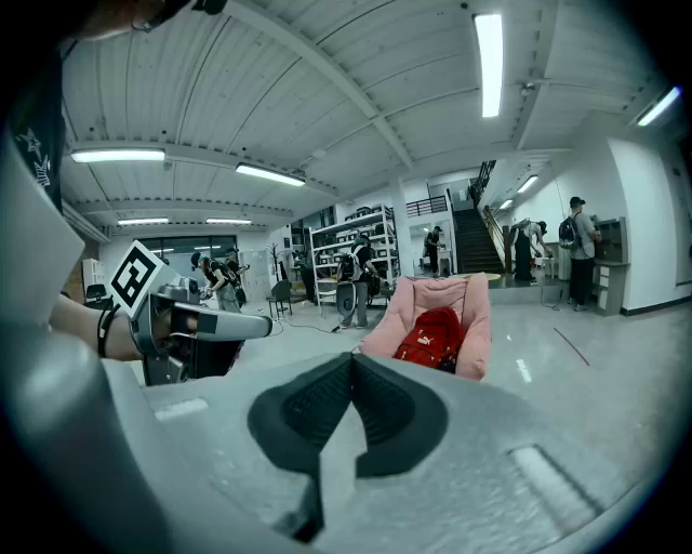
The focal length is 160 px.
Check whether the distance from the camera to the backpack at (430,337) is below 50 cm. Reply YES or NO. NO
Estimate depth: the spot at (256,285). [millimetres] ~6160 mm
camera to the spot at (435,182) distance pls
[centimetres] ~820.3 cm
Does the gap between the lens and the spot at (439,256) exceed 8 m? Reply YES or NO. NO
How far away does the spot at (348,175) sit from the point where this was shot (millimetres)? ~3748 mm
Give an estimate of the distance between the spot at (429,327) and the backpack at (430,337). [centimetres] ~8.6 cm
